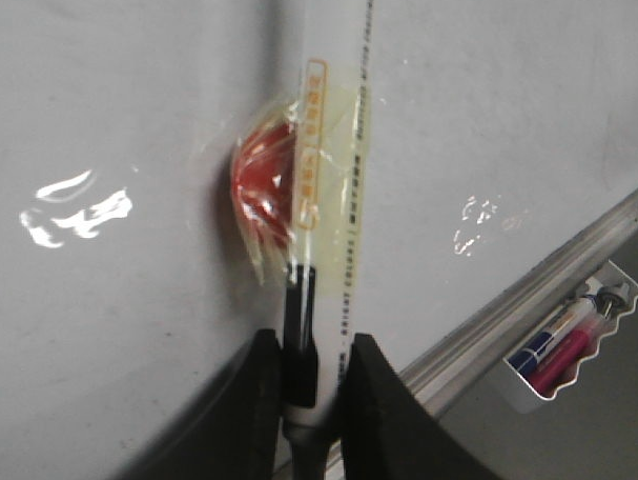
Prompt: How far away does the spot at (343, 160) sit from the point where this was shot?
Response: 10.5 centimeters

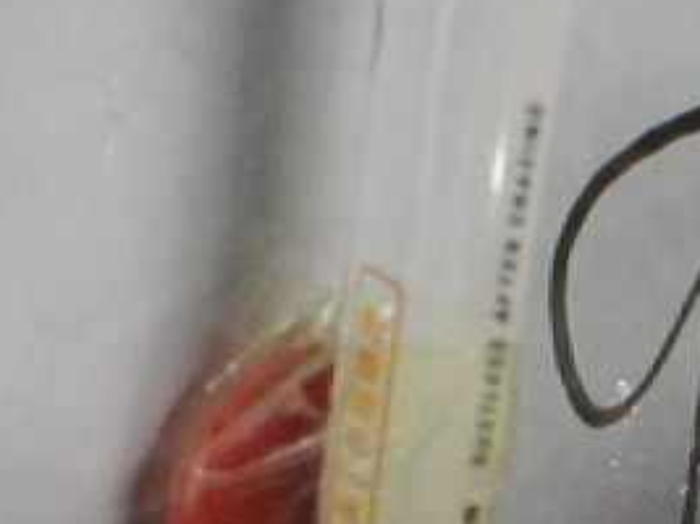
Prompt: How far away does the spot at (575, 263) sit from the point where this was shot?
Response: 15.8 centimeters

